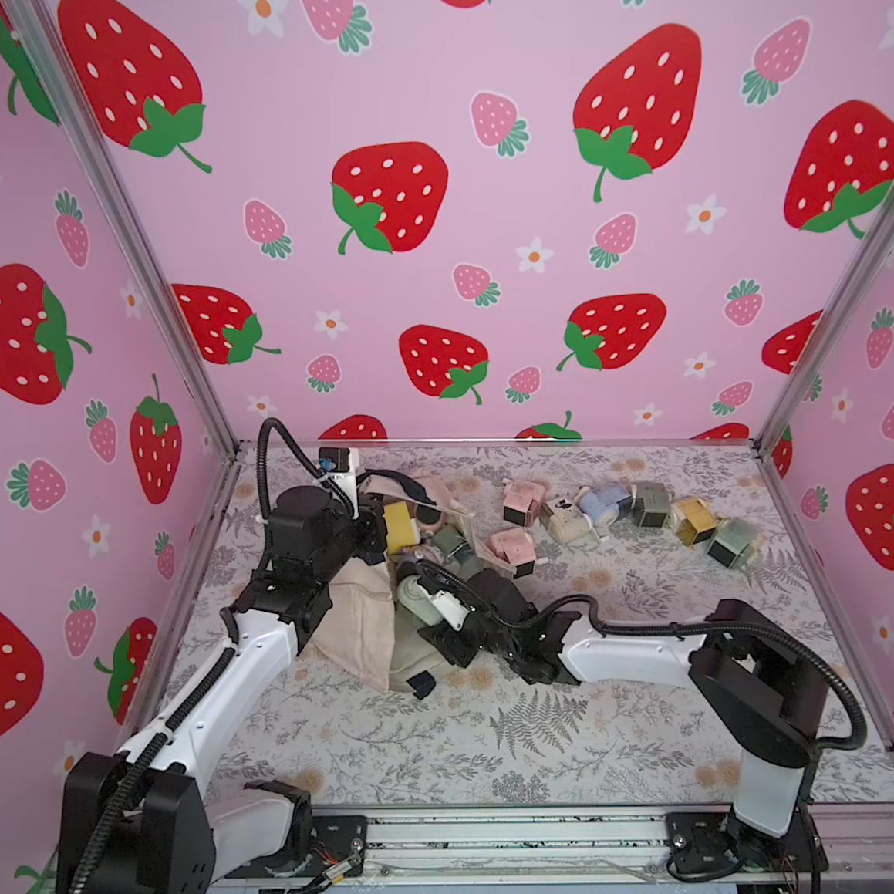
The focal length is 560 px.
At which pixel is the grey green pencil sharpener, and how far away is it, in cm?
(652, 502), 106.2 cm
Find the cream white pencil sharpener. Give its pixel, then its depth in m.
(568, 522), 1.054 m
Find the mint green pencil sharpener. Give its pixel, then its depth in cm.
(737, 544), 100.6 cm
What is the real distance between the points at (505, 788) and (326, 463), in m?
0.52
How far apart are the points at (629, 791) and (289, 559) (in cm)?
58.0
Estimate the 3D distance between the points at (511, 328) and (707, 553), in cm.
56.1
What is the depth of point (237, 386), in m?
1.15
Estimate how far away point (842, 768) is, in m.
0.82
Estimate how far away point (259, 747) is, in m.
0.84
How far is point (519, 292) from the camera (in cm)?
100.4
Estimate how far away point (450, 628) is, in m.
0.78
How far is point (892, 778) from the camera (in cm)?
81.2
